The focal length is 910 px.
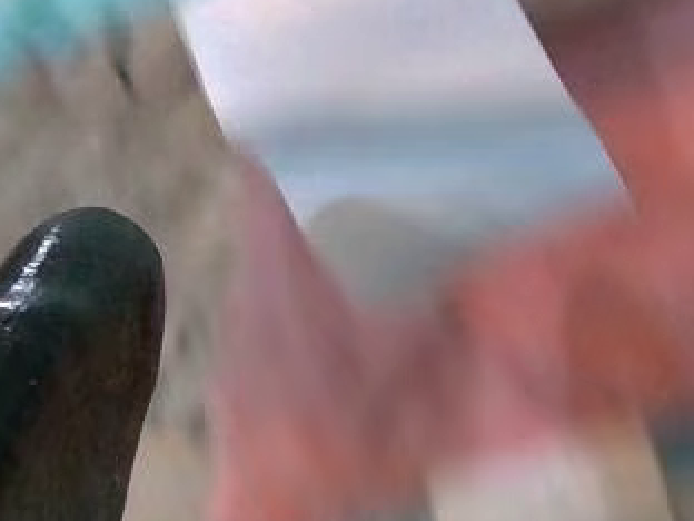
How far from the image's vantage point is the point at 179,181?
2.947ft

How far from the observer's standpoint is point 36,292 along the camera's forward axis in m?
0.08

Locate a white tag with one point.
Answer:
[405,34]

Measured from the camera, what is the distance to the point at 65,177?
3.184 ft

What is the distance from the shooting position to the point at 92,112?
3.535 feet

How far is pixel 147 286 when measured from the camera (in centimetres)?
10.0
